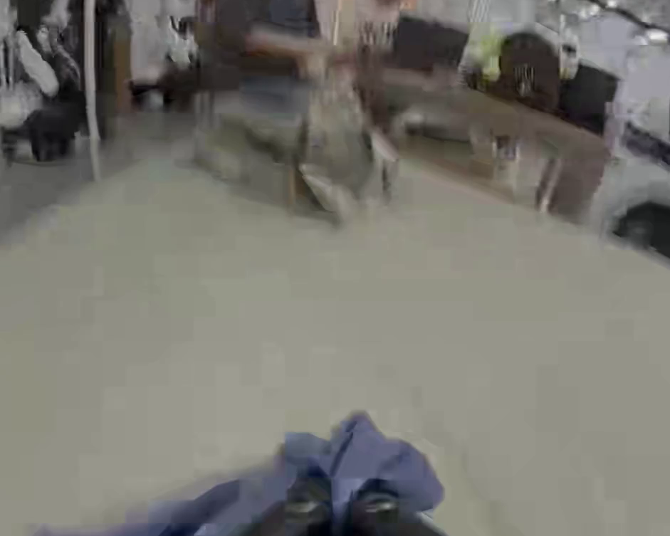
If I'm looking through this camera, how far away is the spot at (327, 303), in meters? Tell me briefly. The spot at (327, 303) sits about 0.42 m away.
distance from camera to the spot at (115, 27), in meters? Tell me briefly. Roughly 3.25 m.
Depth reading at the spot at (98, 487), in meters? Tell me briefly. The depth is 0.22 m.
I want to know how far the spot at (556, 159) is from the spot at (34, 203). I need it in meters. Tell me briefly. 2.39 m
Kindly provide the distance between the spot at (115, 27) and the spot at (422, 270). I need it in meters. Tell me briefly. ~4.34 m
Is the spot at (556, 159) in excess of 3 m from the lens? no
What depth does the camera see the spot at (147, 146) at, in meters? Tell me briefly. Close to 2.36 m.
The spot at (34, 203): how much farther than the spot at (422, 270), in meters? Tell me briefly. Close to 1.17 m.
